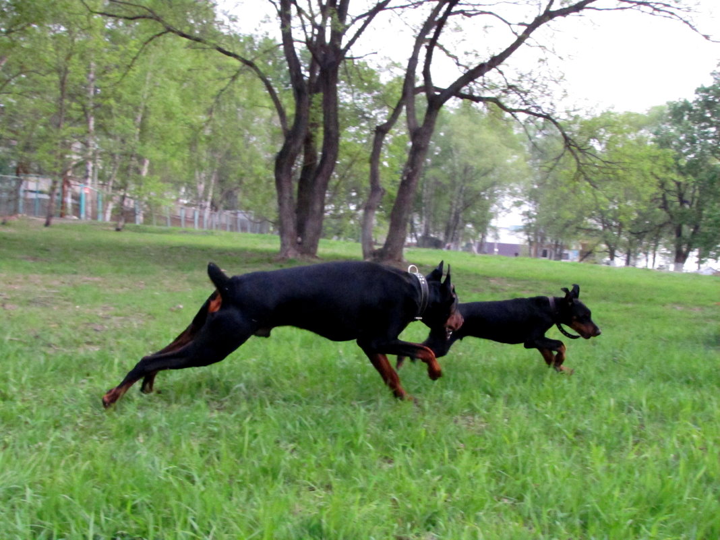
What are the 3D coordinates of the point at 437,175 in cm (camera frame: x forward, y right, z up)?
(4878, 583, 713)

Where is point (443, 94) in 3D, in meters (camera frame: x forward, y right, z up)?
(17.11, 2.21, 4.64)

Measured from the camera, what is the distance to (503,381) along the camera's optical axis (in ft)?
17.8

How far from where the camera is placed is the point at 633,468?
346cm

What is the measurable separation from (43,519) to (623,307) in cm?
1127

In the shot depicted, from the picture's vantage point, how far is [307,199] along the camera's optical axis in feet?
65.3

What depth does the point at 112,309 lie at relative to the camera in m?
8.67

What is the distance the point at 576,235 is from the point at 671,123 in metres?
18.9

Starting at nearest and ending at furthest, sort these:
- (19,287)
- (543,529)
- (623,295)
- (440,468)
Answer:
(543,529) → (440,468) → (19,287) → (623,295)

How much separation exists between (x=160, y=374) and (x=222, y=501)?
2577 mm

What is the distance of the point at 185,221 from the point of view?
159ft

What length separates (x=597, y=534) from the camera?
280 centimetres

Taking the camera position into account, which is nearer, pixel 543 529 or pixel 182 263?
pixel 543 529

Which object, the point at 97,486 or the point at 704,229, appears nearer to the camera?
the point at 97,486

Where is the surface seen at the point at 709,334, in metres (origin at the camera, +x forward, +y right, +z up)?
(8.63, 4.67, -0.86)

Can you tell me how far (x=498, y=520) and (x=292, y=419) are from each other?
5.47ft

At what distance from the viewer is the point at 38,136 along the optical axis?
86.7 feet

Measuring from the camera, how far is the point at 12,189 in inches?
1076

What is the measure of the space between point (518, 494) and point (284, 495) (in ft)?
3.82

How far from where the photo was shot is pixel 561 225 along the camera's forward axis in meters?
50.2

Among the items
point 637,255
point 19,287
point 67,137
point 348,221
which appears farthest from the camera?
point 637,255

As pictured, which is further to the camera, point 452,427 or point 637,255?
point 637,255

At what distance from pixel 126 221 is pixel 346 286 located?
36036 mm
